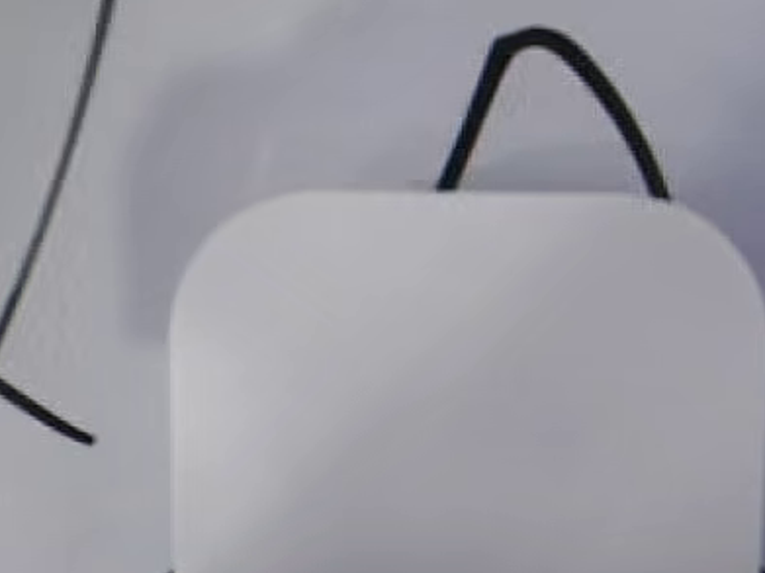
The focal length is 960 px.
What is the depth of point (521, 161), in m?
0.119
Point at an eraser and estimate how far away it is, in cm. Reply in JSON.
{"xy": [468, 484], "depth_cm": 9.9}
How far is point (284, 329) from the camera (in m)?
0.098
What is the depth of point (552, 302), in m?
0.098
